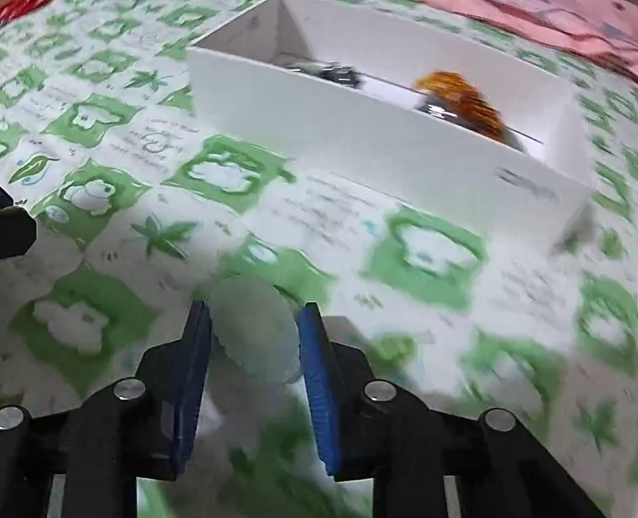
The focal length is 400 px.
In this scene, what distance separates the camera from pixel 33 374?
0.350ft

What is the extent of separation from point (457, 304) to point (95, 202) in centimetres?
15.5

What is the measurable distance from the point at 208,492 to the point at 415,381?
0.07 m

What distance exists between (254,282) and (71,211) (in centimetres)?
9.0

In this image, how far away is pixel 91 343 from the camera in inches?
4.64

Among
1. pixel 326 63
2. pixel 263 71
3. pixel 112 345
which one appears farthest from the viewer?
pixel 326 63

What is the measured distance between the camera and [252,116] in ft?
0.56

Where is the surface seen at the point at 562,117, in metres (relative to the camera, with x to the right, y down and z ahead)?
(0.138, -0.072, 0.181)

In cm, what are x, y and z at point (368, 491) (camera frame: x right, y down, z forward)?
(1.7, 6.8, 10.3)

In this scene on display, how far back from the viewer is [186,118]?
190mm

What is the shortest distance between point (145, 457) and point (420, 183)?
5.47 inches

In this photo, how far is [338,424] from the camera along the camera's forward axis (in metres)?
0.08

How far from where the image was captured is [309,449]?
0.11 m

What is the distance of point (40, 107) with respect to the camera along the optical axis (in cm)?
18.9

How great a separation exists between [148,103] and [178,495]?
19.3 centimetres

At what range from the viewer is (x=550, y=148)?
0.19 metres

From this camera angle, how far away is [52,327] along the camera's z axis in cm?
11.8

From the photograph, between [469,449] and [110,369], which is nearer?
[469,449]

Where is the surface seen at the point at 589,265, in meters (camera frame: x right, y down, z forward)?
(0.129, 0.007, 0.158)

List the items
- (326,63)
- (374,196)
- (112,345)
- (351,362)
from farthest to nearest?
(326,63) → (374,196) → (112,345) → (351,362)

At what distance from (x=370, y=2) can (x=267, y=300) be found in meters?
0.31

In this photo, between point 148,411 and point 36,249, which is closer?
point 148,411

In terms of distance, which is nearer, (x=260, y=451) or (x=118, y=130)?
(x=260, y=451)
